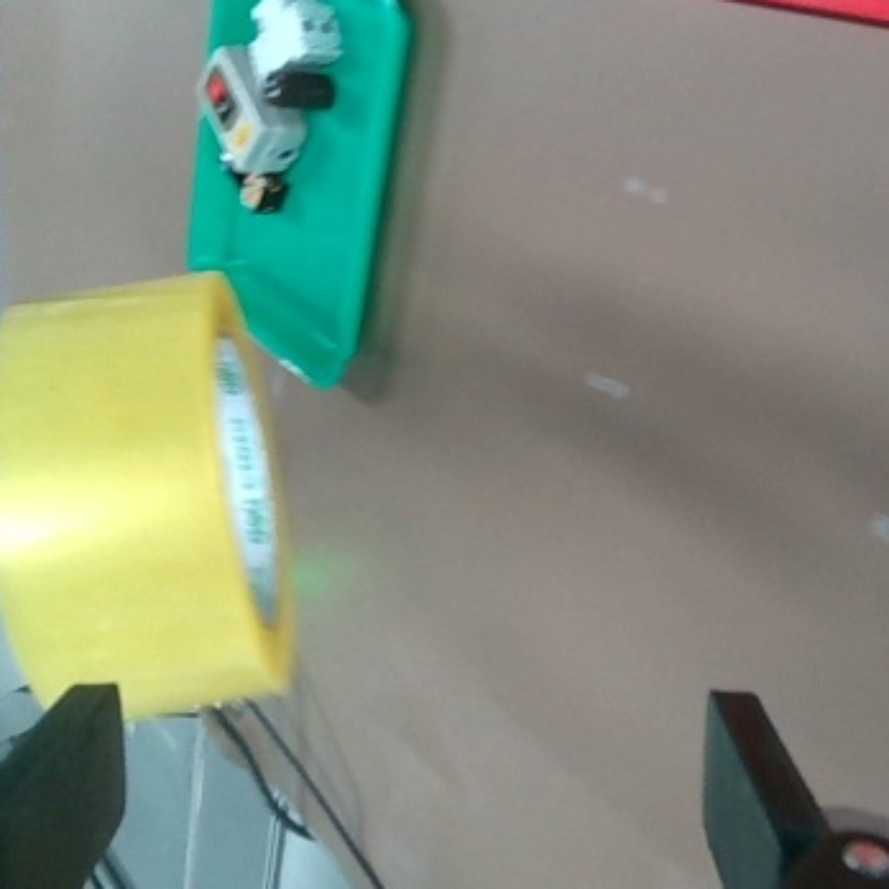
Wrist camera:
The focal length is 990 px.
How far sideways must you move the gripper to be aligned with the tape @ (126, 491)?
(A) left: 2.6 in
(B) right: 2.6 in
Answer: A
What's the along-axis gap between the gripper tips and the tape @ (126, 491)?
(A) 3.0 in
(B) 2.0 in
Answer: B
